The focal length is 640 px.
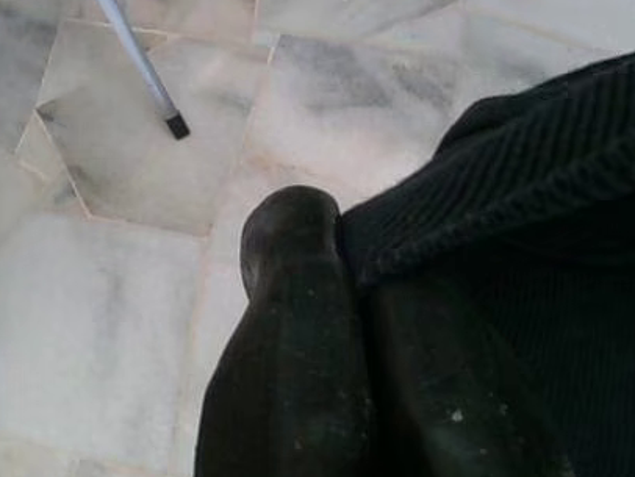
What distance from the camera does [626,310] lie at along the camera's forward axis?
0.10 m

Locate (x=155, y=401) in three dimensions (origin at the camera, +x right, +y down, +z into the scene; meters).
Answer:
(-0.194, 0.194, 0.762)

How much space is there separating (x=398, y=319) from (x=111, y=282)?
799mm

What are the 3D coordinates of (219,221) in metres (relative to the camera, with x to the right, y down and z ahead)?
(-0.129, -0.023, 0.832)

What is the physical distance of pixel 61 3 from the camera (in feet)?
3.21

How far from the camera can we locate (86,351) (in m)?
0.79

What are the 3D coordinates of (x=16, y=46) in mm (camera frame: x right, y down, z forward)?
(-472, -301, 955)

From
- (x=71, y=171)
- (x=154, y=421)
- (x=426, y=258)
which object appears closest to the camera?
(x=426, y=258)

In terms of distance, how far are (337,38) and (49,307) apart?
1.798 ft

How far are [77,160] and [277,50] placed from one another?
12.96 inches

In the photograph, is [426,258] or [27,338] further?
[27,338]

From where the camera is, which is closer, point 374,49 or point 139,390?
point 139,390

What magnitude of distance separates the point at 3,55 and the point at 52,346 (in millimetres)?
476

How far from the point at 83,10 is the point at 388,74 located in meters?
0.50

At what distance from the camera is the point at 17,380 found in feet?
2.55

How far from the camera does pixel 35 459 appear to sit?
74.6 cm

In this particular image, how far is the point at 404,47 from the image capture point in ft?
2.97

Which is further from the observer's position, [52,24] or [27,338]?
[52,24]

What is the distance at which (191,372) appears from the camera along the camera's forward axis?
0.77 m

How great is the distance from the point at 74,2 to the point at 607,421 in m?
1.06

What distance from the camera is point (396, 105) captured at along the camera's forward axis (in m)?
0.88

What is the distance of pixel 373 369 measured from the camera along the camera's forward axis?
0.06 m

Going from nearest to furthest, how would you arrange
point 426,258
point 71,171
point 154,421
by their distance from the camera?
point 426,258 < point 154,421 < point 71,171
